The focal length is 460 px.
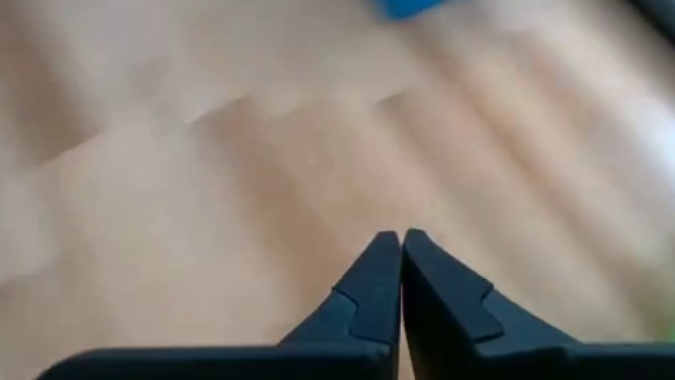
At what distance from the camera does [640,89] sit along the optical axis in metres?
0.268

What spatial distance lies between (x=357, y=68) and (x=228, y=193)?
10.4cm

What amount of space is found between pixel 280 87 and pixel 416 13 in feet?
0.328

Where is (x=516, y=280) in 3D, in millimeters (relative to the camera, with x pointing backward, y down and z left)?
(-229, 46, -91)

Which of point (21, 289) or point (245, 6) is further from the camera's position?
point (245, 6)

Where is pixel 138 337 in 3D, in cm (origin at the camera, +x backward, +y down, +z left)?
(-21.7, 6.7, 9.1)

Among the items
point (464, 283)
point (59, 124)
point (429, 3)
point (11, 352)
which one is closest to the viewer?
point (464, 283)

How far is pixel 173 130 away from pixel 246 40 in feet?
0.228

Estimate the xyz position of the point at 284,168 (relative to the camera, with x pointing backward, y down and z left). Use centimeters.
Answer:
(-24.6, -1.2, 2.8)

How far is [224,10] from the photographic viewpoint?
10.91 inches

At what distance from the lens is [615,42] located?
0.914 ft

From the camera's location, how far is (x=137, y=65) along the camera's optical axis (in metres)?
0.263

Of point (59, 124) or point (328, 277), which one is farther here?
point (59, 124)

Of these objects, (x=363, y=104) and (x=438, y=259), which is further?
(x=363, y=104)

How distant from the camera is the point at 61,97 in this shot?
0.837 feet

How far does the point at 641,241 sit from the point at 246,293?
209 mm

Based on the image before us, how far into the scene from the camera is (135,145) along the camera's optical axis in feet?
0.811

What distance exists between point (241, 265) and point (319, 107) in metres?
0.096

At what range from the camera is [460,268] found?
0.081 m

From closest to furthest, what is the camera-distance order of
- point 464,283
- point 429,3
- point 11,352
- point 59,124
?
1. point 464,283
2. point 11,352
3. point 59,124
4. point 429,3

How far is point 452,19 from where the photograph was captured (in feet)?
0.921

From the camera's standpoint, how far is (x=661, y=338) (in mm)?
221

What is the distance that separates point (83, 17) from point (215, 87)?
94 millimetres
